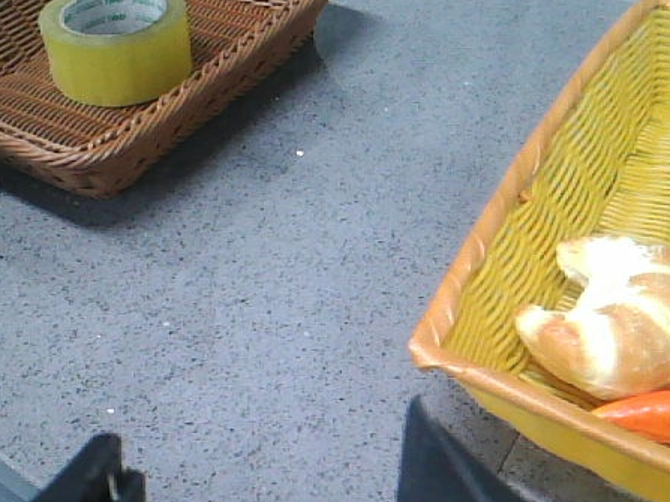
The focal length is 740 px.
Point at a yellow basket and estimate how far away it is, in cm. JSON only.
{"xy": [631, 153], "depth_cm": 48.8}
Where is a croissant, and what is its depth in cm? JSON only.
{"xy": [643, 330], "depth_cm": 32.6}
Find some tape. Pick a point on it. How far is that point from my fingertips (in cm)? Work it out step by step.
Where the fingertips would meet: at (270, 481), depth ≈ 11.7 cm
Tape: at (98, 38), depth ≈ 52.8 cm
Forward = object depth - fingertip depth = 52.8 - 11.7 = 41.1 cm
Right of the fingertips ≈ -11.2 cm
Down from the fingertips ≈ -20.4 cm
Total distance = √(forward² + right² + down²) = √(41.1² + (-11.2)² + (-20.4)²) = 47.2 cm
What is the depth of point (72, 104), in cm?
57.1
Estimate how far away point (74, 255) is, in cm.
46.5
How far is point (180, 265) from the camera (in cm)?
45.3
